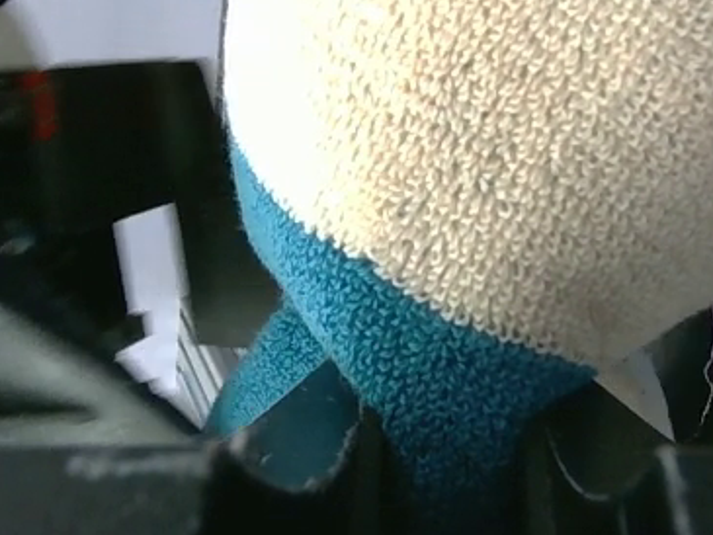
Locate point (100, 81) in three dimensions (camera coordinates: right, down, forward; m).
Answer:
(-0.074, -0.054, 0.231)

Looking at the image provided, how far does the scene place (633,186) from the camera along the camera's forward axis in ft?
0.261

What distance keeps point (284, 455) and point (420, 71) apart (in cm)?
4.2

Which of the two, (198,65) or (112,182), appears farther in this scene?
(198,65)

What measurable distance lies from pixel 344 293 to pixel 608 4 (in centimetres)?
4.3

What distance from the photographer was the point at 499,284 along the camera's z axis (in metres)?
0.083

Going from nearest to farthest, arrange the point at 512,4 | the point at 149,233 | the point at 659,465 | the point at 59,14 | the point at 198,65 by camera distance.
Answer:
1. the point at 659,465
2. the point at 512,4
3. the point at 198,65
4. the point at 59,14
5. the point at 149,233

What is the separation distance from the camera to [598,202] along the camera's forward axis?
0.080 m

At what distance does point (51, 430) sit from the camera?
0.180 meters

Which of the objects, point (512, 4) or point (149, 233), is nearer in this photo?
point (512, 4)

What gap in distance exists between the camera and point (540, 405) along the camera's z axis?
0.290 ft

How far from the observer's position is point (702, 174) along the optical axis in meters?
0.080

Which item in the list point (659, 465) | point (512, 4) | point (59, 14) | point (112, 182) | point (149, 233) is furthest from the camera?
point (149, 233)

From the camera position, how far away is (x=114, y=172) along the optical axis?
0.769 ft

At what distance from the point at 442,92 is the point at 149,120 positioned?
0.183m

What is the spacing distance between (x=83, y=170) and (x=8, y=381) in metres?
0.069

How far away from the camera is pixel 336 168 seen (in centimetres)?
8.7

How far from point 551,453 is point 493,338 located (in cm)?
1.5

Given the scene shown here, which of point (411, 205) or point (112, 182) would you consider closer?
point (411, 205)

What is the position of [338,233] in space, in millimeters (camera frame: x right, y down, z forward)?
(-2, -4, 89)

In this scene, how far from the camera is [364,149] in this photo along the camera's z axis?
0.085 metres

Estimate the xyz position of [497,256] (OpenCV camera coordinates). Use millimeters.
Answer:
(15, -1, 82)

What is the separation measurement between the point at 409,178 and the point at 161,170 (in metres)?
0.181
